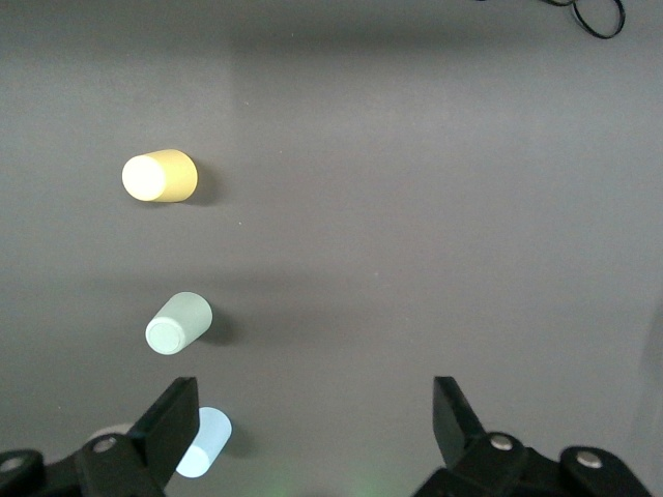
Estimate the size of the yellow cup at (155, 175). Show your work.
True size ≈ 10.1 cm
Edge pixels: (122, 175), (197, 175)
Apparent size = 197 − 122 = 75 px
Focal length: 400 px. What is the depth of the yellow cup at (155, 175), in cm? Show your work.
Depth = focal length × true size ÷ apparent size = 400 × 10.1 ÷ 75 = 53.9 cm
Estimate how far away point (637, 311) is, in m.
0.604
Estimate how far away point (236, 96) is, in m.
0.555
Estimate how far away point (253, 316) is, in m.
0.629
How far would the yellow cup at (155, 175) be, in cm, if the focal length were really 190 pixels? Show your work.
Depth = focal length × true size ÷ apparent size = 190 × 10.1 ÷ 75 = 25.6 cm
